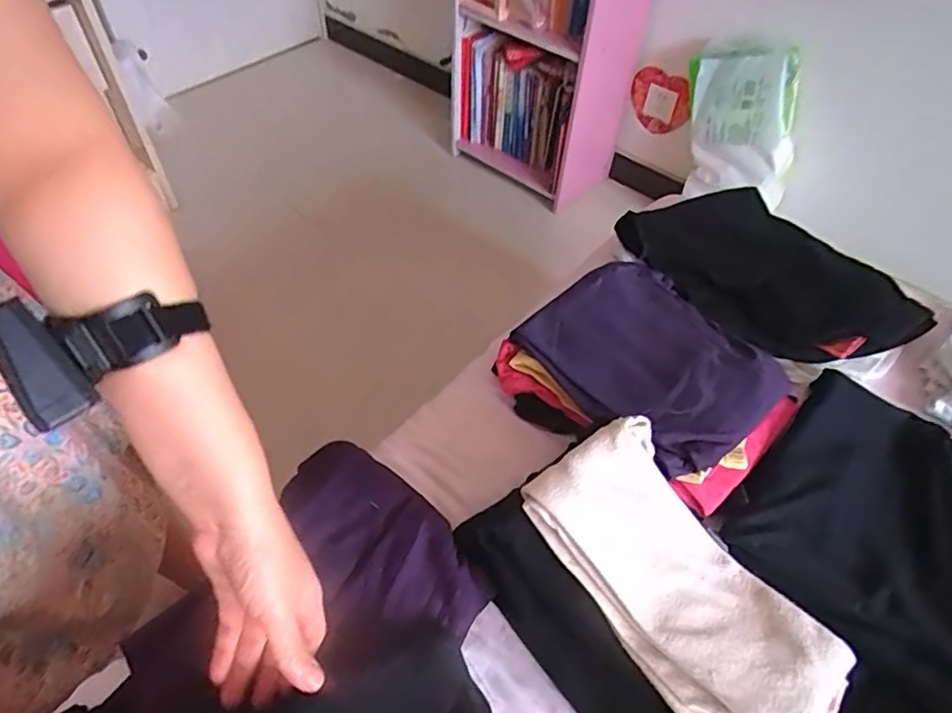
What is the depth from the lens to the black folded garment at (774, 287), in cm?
72.0
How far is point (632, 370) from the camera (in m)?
0.598
